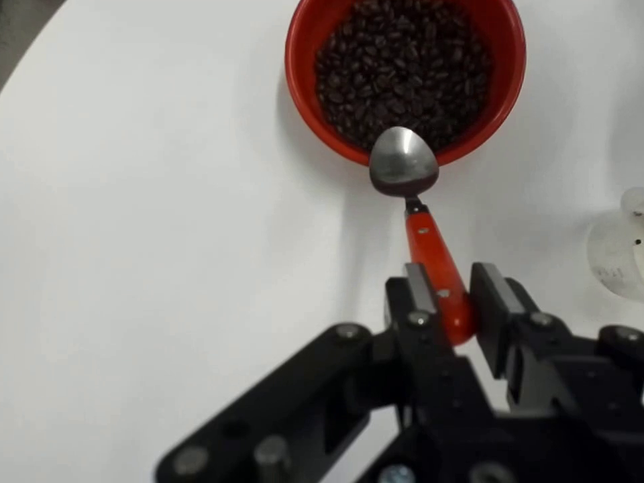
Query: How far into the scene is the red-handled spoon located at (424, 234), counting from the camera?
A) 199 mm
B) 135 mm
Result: A
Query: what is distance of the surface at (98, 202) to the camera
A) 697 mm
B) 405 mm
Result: B
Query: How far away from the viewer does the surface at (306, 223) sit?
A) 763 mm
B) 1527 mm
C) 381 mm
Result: C
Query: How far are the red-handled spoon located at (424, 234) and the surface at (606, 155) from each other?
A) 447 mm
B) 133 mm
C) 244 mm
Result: C
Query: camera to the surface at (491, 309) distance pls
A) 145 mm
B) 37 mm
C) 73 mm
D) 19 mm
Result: A
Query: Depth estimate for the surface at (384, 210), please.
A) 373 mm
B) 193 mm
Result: A
